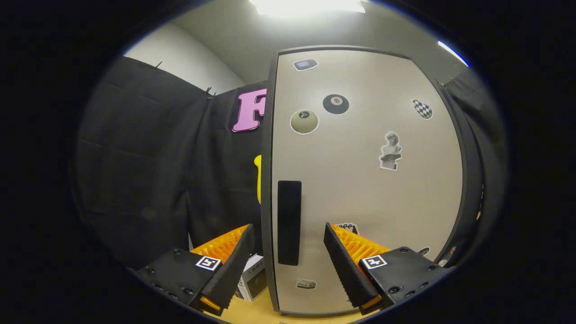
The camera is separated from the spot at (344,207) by 17.9 cm.
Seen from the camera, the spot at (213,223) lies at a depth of 72.7 cm.
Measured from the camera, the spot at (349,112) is 19.5 cm away.
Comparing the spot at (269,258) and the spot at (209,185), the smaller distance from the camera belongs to the spot at (269,258).
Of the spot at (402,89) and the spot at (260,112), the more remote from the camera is the spot at (260,112).
